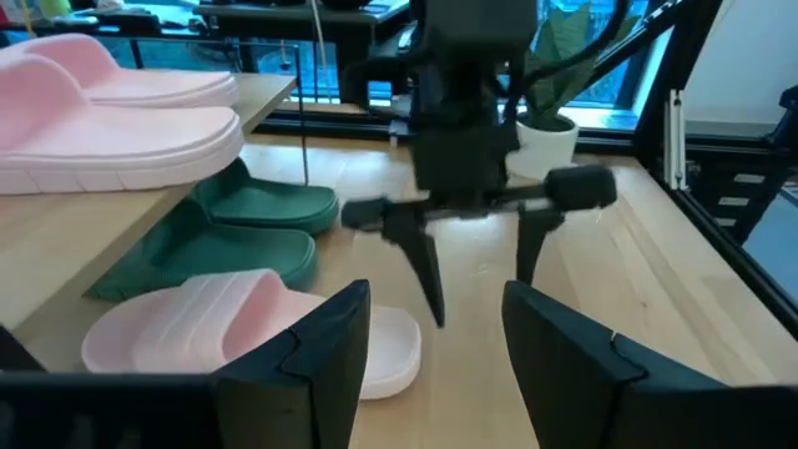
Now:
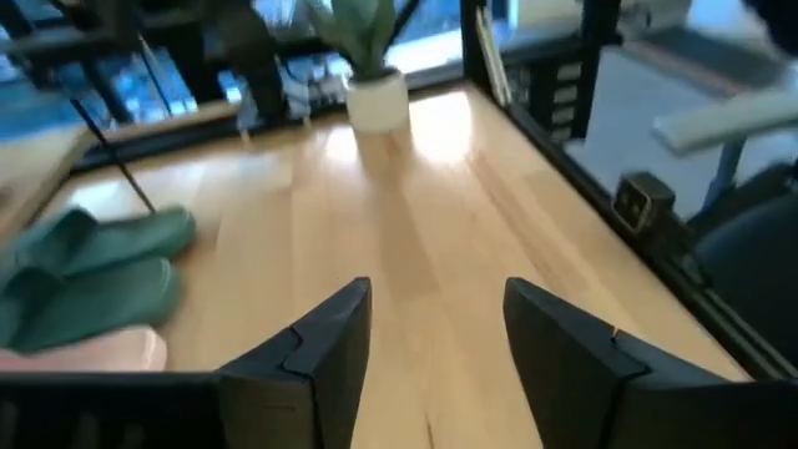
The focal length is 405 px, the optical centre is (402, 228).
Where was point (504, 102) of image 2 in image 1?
[676, 188]
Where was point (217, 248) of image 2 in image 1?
[354, 240]
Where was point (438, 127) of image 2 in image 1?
hidden
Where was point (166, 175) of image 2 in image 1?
[312, 155]
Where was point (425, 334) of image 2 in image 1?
hidden
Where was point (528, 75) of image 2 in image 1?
[697, 170]
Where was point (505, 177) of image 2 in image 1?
[678, 267]
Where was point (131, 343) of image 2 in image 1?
[266, 307]
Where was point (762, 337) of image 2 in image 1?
out of view
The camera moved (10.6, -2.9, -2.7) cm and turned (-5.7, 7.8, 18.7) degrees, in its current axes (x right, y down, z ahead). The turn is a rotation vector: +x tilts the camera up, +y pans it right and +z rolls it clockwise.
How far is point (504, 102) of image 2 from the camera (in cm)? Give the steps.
In image 1: (676, 188)
Lens distortion: small
Corrected for the turn = (676, 188) rotated by (5.7, -7.8, -18.7) degrees = (577, 79)
Disparity in x = 577 − 504 = 73 px
Pixels from centre = 577 − 402 = 175 px
Depth = (focal length × move right − pixels from centre × move ahead) / disparity = (405 × 10.6 − 175 × (-2.7)) / 73 = (4293 − (-472.5)) / 73 = 4765.5 / 73 = 65.3 cm
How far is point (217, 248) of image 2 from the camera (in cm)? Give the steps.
In image 1: (354, 240)
Lens distortion: small
Corrected for the turn = (354, 240) rotated by (5.7, -7.8, -18.7) degrees = (298, 224)
Disparity in x = 298 − 217 = 81 px
Pixels from centre = 298 − 402 = -104 px
Depth = (focal length × move right − pixels from centre × move ahead) / disparity = (405 × 10.6 − (-104) × (-2.7)) / 81 = (4293 − 280.8) / 81 = 4012.2 / 81 = 49.5 cm
